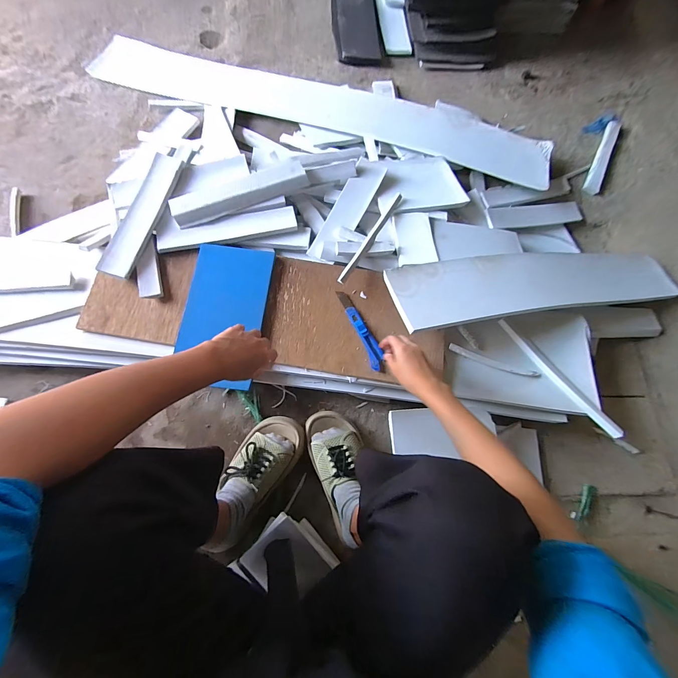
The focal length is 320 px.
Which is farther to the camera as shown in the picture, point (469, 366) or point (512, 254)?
point (512, 254)

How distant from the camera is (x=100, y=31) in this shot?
3.338 ft

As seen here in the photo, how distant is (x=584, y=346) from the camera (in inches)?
25.74

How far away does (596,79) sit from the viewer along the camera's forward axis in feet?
3.327

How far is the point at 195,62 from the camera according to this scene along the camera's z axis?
0.987 metres

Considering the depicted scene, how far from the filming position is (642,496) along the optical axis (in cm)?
66.1

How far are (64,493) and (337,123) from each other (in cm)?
103.1

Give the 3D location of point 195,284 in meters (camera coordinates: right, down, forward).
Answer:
(-0.284, -0.108, 0.638)

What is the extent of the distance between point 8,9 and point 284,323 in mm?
1439

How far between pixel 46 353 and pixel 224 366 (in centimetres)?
55.4

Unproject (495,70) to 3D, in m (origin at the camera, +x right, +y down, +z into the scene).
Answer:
(0.491, -0.842, 1.011)

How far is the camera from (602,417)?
23.22 inches

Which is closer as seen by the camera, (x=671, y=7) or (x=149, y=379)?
(x=149, y=379)

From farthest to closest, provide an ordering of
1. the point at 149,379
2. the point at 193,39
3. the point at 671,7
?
1. the point at 671,7
2. the point at 193,39
3. the point at 149,379

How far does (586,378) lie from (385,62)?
1067mm

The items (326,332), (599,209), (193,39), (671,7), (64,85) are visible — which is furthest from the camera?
(671,7)

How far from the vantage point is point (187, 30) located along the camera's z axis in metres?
1.040

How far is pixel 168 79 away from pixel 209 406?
3.248 ft

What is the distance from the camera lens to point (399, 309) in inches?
23.18

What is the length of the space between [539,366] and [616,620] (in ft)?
1.602

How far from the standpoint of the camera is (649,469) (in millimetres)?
663

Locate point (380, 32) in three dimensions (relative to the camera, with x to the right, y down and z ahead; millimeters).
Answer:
(134, -981, 1032)

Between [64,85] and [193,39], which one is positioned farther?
[193,39]
